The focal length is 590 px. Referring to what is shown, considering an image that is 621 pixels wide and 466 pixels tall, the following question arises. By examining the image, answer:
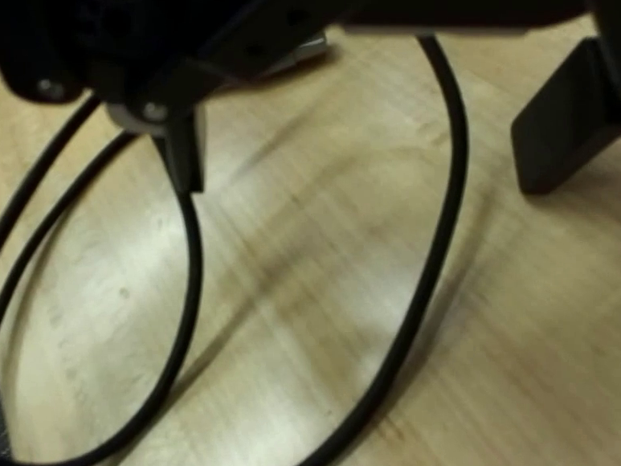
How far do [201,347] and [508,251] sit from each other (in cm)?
9.2

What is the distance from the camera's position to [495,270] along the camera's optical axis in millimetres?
166

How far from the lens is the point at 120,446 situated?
16.7 centimetres

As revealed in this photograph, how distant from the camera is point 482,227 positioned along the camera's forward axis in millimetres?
174

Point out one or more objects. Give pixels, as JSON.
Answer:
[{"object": "cable", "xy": [459, 146]}]

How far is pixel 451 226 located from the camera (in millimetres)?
167

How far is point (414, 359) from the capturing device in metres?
0.159

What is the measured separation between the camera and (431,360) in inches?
6.20

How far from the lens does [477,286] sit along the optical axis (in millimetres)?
165

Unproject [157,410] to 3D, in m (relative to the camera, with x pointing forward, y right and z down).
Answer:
(0.171, -0.046, 0.053)

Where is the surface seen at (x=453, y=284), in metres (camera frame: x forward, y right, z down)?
(0.167, 0.038, 0.014)

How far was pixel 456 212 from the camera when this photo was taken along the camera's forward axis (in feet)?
0.555
